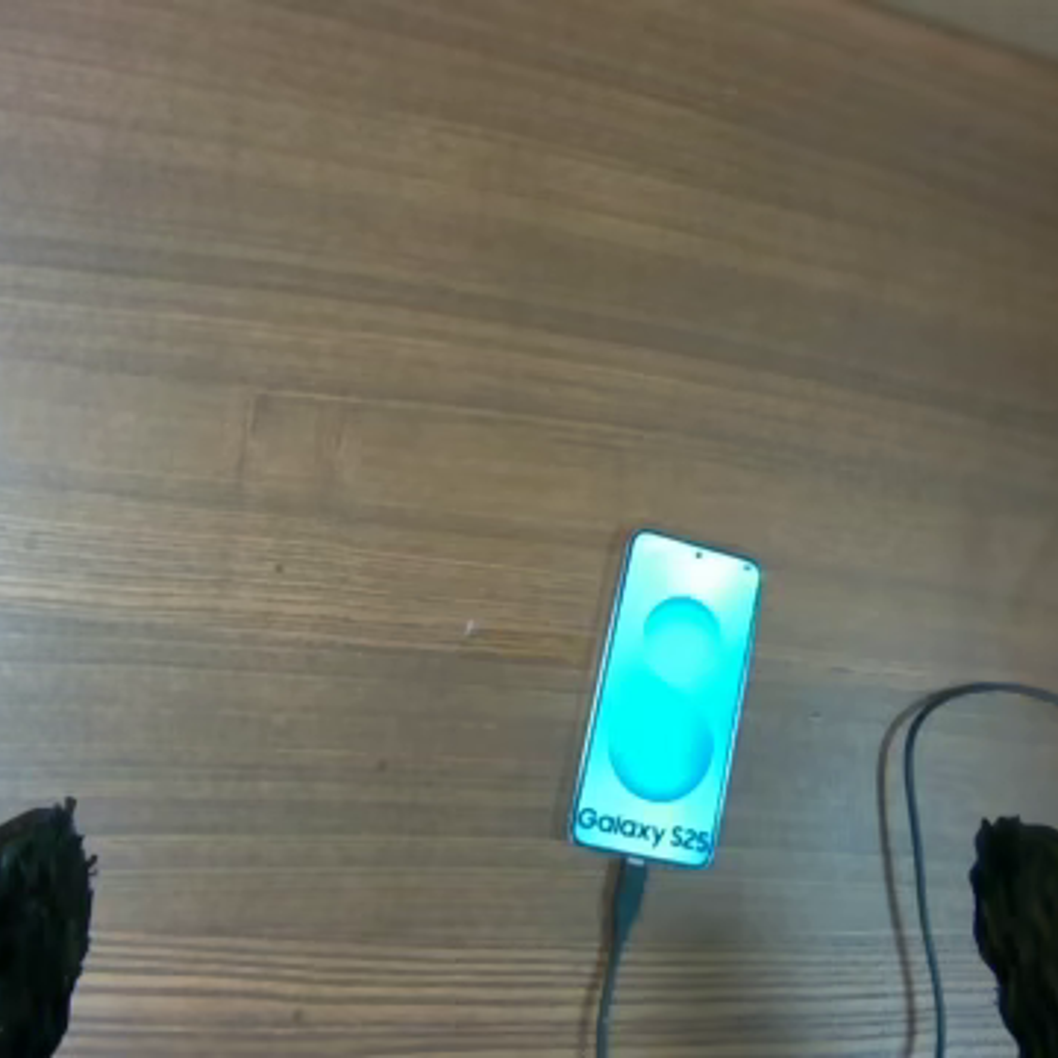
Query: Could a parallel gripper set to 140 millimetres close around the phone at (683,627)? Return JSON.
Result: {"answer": true}
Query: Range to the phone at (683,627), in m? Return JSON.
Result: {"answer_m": 0.447}
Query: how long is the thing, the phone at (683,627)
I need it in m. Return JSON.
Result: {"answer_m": 0.145}
